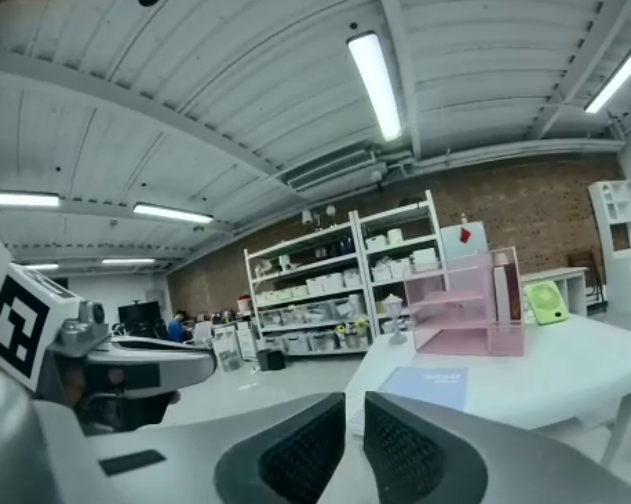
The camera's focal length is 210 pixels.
distant one of the surface at <240, 322>, the surface at <431, 190>: The surface at <240, 322>
distant one of the surface at <248, 318>, the surface at <390, 192>: The surface at <248, 318>
distant one of the surface at <415, 170>, the surface at <542, 314>: The surface at <415, 170>
estimated depth of the surface at <332, 172>: 286 cm
the surface at <332, 172> to the surface at <240, 322> straight line: 311 cm
